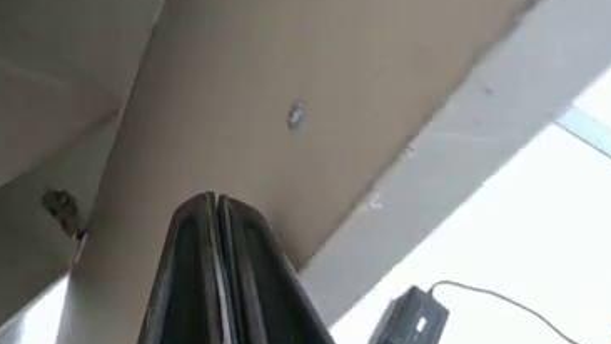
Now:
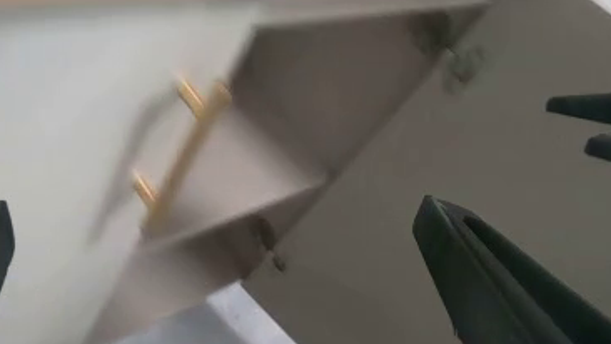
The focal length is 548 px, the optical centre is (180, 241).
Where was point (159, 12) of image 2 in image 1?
out of view
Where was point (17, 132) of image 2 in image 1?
out of view
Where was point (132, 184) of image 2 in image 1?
out of view
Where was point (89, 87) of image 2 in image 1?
out of view
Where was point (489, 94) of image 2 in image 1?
out of view
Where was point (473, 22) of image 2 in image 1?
out of view
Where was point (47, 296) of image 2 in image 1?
out of view
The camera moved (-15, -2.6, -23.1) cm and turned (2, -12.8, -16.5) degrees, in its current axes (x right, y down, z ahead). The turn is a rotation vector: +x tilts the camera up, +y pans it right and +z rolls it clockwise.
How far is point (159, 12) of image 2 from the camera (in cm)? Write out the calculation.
Match in image 1: out of view, so can't triangulate
Estimated depth ~ 23.9 cm
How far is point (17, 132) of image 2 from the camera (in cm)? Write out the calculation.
Match in image 1: out of view, so can't triangulate
Estimated depth ~ 25.1 cm
